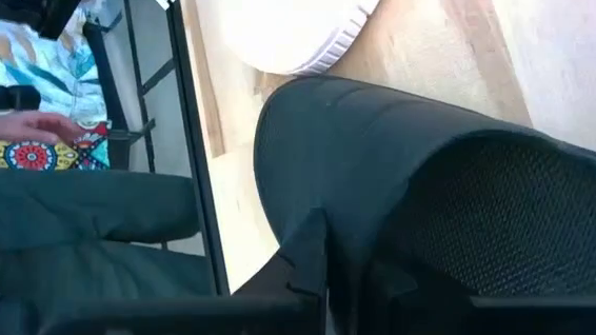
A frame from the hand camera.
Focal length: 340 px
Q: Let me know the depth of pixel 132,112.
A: about 207.5 cm
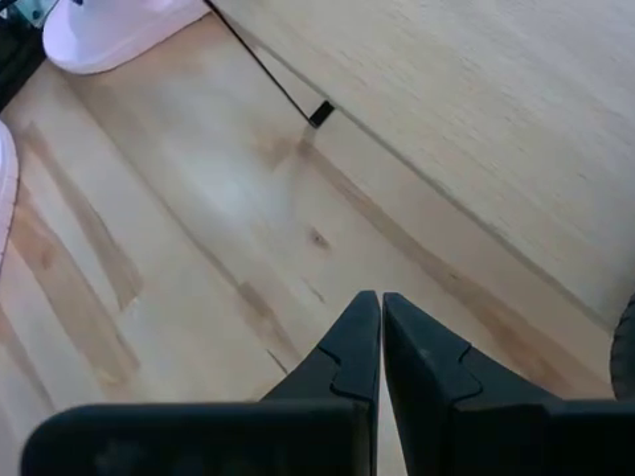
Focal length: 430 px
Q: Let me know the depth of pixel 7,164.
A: about 43.2 cm
